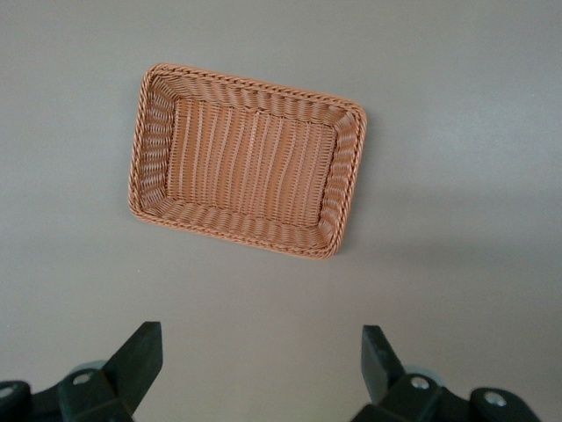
What's the as-the-crow-flies distance from the spot at pixel (524, 77) to the spot at pixel (302, 78)? In centimeters, please. Round it.
Best guess: 35 centimeters.
Judging from the image, how far is the spot at pixel (3, 281) from the spot at pixel (71, 92)? In centimeters, please. Round it.
Around 38 centimeters.
I'd like the distance from the camera to the spot at pixel (431, 376). In centimeters, please. Round it.
61 centimeters.
Checking: how far is the spot at pixel (221, 356) from my camera right now? In centimeters, please. Round it.
Close to 63 centimeters.
